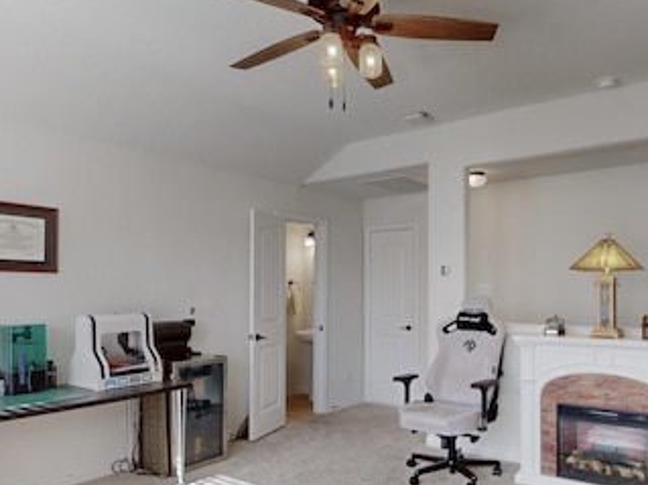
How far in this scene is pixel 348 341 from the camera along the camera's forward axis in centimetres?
611

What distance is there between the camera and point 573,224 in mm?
4936

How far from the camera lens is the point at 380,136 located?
4855mm

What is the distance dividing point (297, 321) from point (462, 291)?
10.7 ft

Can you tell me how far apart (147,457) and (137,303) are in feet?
3.79

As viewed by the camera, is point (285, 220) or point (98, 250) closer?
point (98, 250)

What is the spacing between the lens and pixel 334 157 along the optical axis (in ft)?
17.2

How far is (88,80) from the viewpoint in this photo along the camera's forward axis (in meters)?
3.51

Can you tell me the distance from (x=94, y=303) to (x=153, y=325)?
42 cm

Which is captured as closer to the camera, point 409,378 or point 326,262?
point 409,378

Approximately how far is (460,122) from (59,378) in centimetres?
345

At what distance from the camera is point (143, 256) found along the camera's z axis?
438 centimetres

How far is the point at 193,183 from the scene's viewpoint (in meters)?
4.75

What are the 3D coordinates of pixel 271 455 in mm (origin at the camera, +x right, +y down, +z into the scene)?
(-408, 1726, 4315)

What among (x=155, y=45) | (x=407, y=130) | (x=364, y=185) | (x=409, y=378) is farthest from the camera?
(x=364, y=185)

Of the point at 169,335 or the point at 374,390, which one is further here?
the point at 374,390

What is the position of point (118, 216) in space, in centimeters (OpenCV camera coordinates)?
(-148, -17, 427)

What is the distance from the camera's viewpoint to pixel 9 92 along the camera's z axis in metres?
3.52

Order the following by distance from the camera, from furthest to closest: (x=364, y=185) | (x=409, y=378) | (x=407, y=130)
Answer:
(x=364, y=185)
(x=407, y=130)
(x=409, y=378)

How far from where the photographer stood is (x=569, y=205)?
4.97m

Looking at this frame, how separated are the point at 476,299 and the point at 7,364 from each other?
10.3 feet

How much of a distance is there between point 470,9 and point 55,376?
10.9ft

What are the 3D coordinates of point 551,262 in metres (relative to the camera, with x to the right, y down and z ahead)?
(2.22, 0.20, 5.04)
